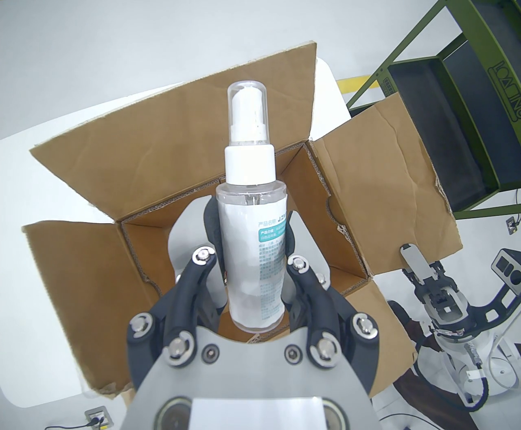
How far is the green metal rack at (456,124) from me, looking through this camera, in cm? 79.8
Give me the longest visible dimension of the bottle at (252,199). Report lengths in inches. 5.9
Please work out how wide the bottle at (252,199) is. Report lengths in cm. 3.7
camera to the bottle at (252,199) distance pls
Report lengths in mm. 96
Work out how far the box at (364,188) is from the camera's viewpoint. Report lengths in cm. 27.9
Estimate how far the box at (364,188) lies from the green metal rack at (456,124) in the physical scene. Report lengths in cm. 99.3
